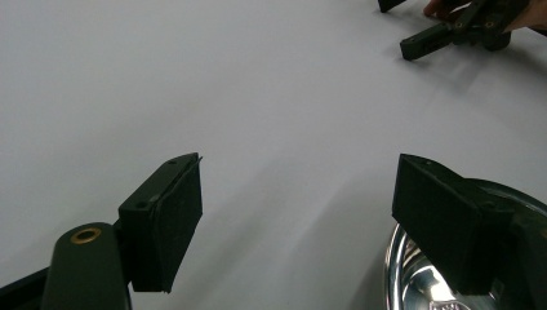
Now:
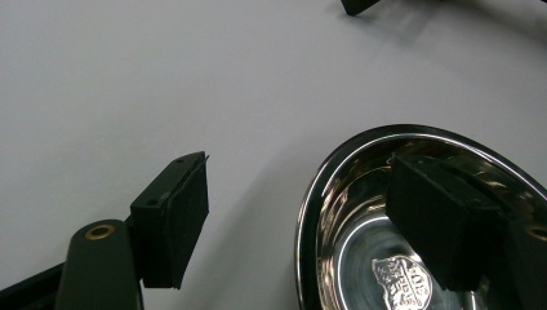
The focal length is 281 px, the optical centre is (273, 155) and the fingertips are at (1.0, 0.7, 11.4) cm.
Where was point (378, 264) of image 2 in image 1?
[435, 306]
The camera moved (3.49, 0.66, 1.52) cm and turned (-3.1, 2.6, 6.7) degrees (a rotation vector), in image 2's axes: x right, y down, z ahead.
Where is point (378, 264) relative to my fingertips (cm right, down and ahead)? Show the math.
In image 1: (435, 306)
Lens distortion: small
With the camera's turn undone = (435, 306) rotated by (3.1, -2.6, -6.7) degrees = (429, 265)
Shift in x = 429 − 378 = 51 px
Pixels from centre = 429 − 273 = 156 px
Depth = (focal length × move right − pixels from centre × move ahead) / shift = (281 × 3.49 − 156 × 1.52) / 51 = (980.69 − 237.12) / 51 = 743.57 / 51 = 14.6 cm
Right of the camera = (x − centre x) × depth / focal length = (378 − 273) × 14.6 / 281 = 5.5 cm
Down from the camera = (y − centre y) × depth / focal length = (264 − 155) × 14.6 / 281 = 5.7 cm
From the fingertips = (right, down, depth) − fingertips = (5.5, 5.7, 14.6) − (1.0, 0.7, 11.4) = (4.5, 5.0, 3.2) cm
If I closed now, would that point be between the fingertips? no
